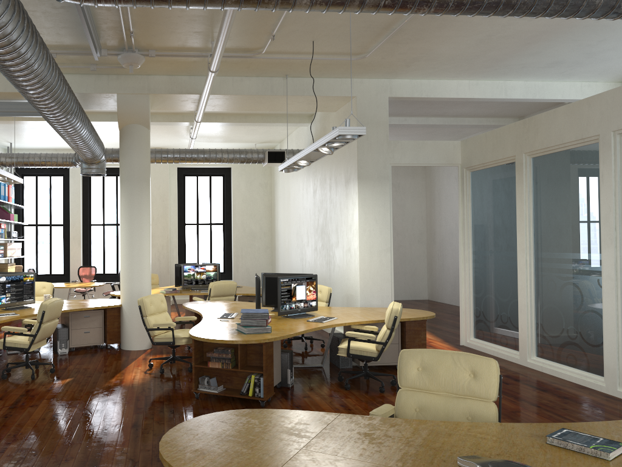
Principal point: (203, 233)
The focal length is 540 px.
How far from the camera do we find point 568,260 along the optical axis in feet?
22.2

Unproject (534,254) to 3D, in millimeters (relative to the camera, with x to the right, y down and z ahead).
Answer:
(4532, 287, 7379)

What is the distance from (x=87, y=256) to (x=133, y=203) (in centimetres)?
710

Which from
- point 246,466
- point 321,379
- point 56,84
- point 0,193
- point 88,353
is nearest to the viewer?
point 246,466

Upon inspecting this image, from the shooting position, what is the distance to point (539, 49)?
7.63m

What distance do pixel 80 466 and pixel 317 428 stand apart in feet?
7.25

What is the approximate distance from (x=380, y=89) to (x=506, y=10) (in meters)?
5.19

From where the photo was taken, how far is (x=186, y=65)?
26.9 ft

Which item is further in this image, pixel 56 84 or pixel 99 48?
pixel 99 48

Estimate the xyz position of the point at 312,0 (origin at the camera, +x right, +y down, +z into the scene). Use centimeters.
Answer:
(75, -159, 370)

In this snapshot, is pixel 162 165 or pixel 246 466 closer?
pixel 246 466

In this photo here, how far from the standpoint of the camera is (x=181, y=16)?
6414 mm

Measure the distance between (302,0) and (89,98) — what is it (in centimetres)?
581

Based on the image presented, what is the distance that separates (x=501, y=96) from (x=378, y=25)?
3.70 m

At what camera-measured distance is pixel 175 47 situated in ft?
24.4

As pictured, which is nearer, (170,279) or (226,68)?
(226,68)

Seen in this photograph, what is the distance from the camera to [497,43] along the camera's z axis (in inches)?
291

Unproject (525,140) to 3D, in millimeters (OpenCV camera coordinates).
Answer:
(4437, -1275, 7414)

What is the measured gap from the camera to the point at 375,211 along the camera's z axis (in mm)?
8881

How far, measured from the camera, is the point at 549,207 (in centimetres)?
708

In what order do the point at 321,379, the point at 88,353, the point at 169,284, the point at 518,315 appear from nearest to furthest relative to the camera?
the point at 321,379
the point at 518,315
the point at 88,353
the point at 169,284

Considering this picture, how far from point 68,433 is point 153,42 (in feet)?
16.3

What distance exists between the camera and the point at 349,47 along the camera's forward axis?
7.47m
